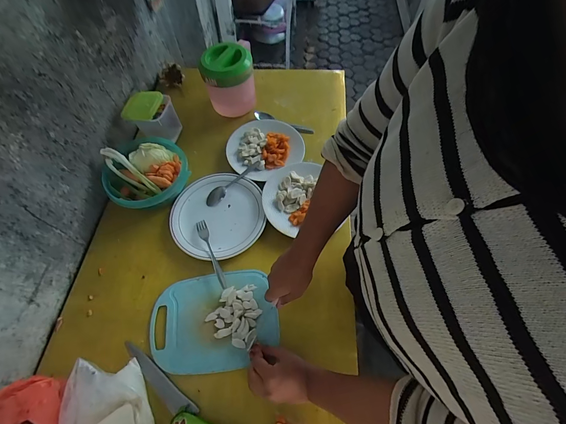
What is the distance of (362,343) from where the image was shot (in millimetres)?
546

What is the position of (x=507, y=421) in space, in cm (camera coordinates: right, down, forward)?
(13.6, 12.7, 17.3)

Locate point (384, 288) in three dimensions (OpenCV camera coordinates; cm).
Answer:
(9.5, 7.2, 26.6)

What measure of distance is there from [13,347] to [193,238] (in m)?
0.35

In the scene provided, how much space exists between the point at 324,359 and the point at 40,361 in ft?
1.76

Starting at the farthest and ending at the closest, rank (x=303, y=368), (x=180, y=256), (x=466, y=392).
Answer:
(x=180, y=256) > (x=303, y=368) > (x=466, y=392)

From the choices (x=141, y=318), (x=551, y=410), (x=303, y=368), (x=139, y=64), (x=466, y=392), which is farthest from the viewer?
(x=139, y=64)

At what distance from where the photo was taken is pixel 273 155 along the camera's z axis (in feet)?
2.42

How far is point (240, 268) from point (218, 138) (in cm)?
40.6

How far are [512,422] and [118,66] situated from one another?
0.96 meters

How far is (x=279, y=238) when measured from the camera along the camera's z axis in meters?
0.63

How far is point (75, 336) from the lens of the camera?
0.56 m

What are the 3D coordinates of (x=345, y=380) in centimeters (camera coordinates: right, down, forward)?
(10.0, 26.8, 45.4)

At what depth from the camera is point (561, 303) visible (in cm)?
15.0

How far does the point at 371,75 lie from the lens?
82.61 inches

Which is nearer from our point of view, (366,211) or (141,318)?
(366,211)

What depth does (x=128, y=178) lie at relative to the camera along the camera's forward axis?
2.205 ft

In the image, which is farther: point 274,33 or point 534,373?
point 274,33

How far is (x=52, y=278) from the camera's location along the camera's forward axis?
0.58 meters

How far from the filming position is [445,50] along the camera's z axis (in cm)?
21.7

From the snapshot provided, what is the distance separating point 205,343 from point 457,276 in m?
0.48

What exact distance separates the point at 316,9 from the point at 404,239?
2.69 m

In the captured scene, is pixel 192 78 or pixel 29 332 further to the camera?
pixel 192 78
